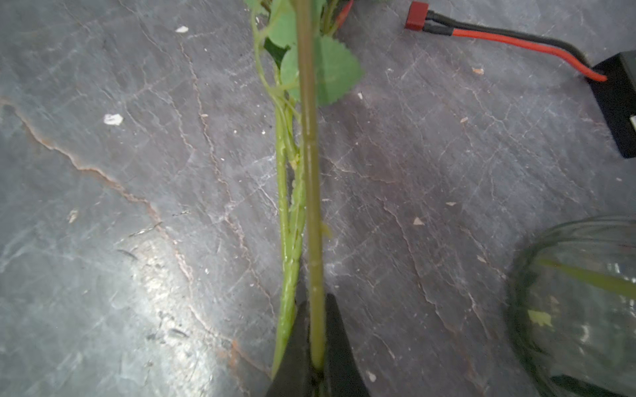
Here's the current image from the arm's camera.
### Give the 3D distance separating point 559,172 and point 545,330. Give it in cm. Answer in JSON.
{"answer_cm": 10.0}

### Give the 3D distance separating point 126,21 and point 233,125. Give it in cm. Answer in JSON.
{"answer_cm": 8.1}

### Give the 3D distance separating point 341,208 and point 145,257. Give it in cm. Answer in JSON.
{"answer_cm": 9.6}

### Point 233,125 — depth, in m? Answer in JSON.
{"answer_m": 0.120}

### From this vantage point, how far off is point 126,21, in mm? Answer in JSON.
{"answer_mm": 122}

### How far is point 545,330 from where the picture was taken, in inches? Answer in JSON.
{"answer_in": 4.3}

